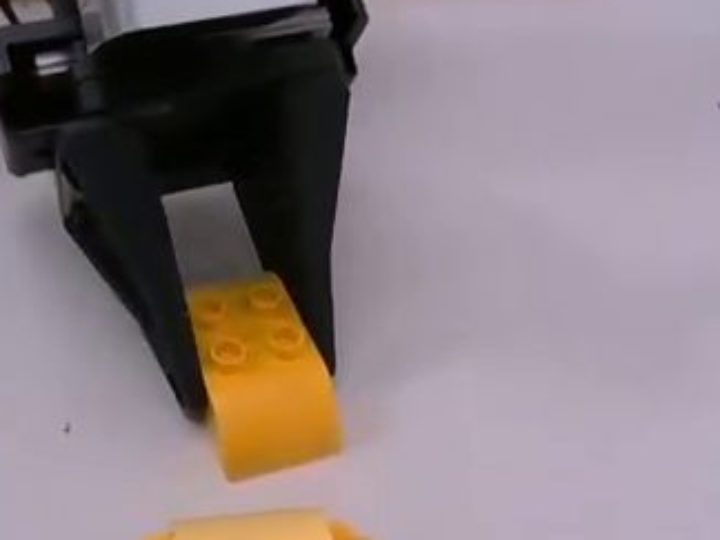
Input: What's the length of the vector from the surface at (707, 296) to the surface at (263, 196) in cm? Reply in plain English.
Output: Straight-line distance, the surface at (707, 296) to the surface at (263, 196): 14.5 cm.
Input: Estimate how far from the lens the surface at (694, 445) is. Report lengths in cm. Answer in a sentence.
Output: The depth of the surface at (694, 445) is 24.7 cm.
Input: How far from the camera would you say the surface at (598, 523) is in cm? Answer in a sentence.
Output: The surface at (598, 523) has a depth from the camera of 22.5 cm.
Input: From where the camera stands, is the surface at (263, 196) or the surface at (707, 296) closer? Answer in a sentence.
Output: Out of the surface at (263, 196) and the surface at (707, 296), closest to the camera is the surface at (263, 196).
Input: The surface at (365, 498) — depth in cm? Answer in a sentence.
Output: The range from the camera to the surface at (365, 498) is 22.1 cm.
